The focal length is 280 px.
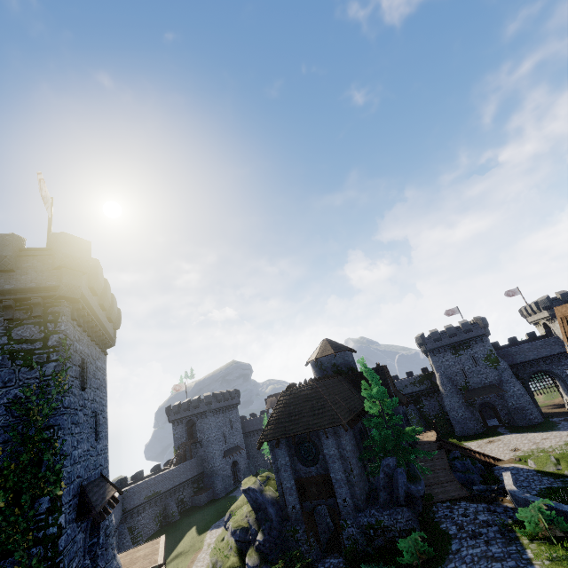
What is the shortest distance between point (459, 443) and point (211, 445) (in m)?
41.3

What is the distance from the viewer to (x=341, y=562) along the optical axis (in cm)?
1767

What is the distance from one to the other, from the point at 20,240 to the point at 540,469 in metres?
39.5

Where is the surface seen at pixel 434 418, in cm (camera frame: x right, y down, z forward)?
(2739, 2449, 5172)

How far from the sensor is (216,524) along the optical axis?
3675 cm

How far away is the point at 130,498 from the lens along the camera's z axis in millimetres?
39469

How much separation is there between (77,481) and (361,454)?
58.5ft

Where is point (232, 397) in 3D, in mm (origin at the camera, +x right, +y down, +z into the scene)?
(-11226, 24467, 61406)

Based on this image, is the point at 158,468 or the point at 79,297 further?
the point at 158,468

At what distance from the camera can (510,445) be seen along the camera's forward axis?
36.1 metres

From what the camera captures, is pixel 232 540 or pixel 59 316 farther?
pixel 232 540

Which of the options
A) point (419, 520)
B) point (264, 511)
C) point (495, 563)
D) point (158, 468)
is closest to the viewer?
point (495, 563)

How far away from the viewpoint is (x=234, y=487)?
53125 mm

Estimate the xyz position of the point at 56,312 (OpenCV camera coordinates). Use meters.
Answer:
(-10.61, 1.34, 13.23)

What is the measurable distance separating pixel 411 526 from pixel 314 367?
62.0ft

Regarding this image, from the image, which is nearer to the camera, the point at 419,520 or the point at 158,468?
the point at 419,520

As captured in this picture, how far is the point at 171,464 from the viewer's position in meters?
51.9

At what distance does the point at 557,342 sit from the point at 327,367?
42.4m

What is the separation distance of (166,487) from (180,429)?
12660 mm

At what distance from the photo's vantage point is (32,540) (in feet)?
32.8

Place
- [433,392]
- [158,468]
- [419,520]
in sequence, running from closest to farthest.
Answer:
[419,520]
[158,468]
[433,392]

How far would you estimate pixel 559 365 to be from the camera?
153ft

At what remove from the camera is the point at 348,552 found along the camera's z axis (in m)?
17.7
